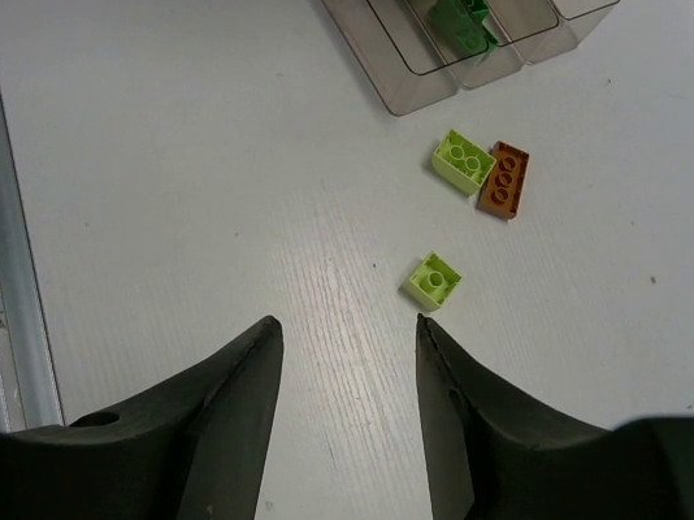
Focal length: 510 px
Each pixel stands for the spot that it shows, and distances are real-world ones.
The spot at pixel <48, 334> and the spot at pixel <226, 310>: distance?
115 mm
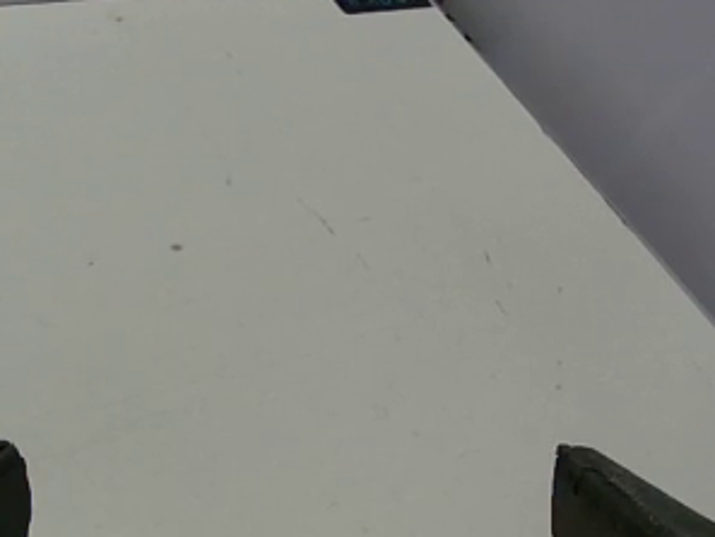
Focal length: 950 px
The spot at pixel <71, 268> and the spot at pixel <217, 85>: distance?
210 mm
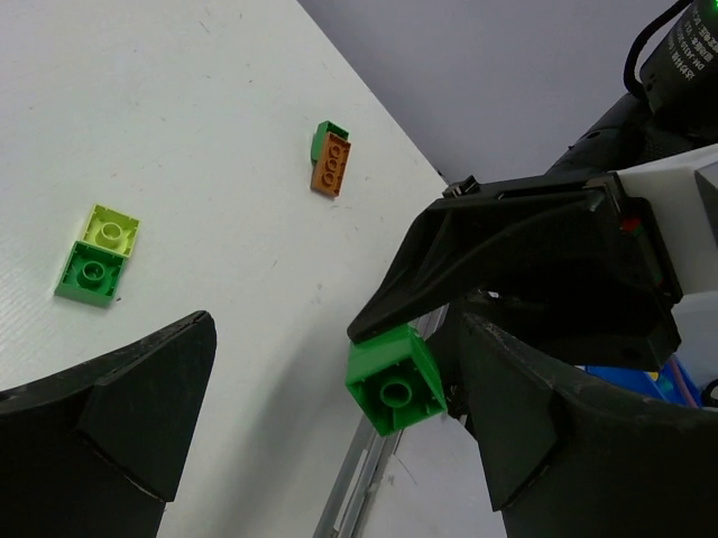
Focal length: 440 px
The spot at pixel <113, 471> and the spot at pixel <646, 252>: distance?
179 mm
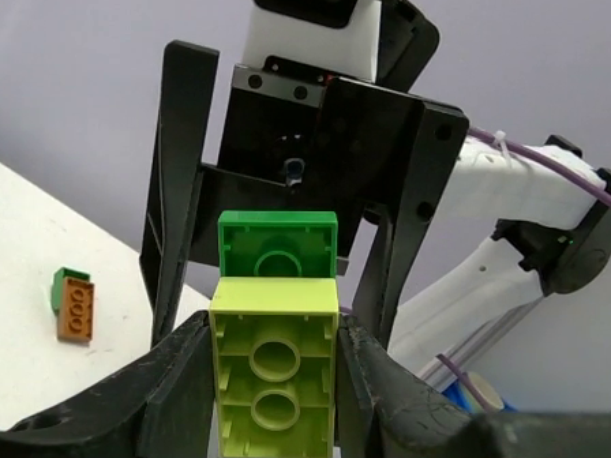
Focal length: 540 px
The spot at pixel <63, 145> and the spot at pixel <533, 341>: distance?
816 mm
